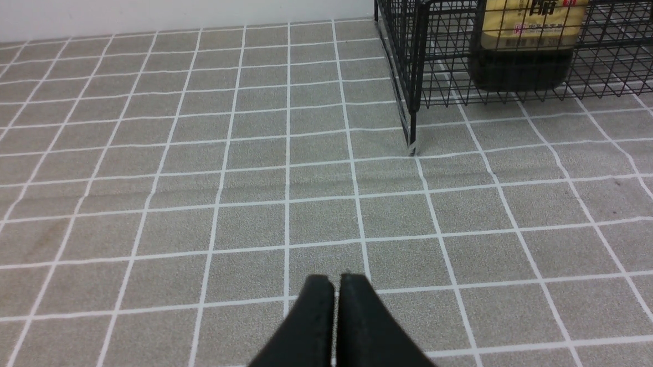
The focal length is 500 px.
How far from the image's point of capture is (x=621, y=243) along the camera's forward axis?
0.305m

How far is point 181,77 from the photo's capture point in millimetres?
487

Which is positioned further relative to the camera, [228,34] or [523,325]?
[228,34]

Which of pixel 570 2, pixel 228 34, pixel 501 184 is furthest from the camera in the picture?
pixel 228 34

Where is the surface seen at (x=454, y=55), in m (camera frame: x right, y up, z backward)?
(0.101, 0.101, -0.395)

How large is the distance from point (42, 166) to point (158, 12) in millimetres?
242

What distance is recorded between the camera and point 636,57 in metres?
0.467

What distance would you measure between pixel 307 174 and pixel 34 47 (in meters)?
0.382

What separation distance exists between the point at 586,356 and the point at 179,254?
9.30 inches

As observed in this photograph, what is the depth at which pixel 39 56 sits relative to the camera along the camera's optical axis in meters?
0.534

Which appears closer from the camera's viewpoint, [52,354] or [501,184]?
[52,354]

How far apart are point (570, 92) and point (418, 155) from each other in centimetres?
16.0

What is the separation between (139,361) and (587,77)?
0.413 meters

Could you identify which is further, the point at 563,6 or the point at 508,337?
the point at 563,6

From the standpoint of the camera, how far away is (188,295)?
0.292 meters

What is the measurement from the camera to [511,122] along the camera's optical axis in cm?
40.4

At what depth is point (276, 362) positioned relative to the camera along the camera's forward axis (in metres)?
0.078

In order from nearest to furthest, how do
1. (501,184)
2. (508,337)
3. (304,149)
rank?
(508,337) < (501,184) < (304,149)

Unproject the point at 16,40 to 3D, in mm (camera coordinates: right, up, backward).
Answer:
(-349, 161, -565)

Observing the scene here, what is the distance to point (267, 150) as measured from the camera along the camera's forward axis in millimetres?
393

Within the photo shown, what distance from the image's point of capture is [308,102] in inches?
17.42

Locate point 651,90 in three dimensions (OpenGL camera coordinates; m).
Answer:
(0.275, 0.079, -0.426)

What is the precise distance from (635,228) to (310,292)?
287 mm
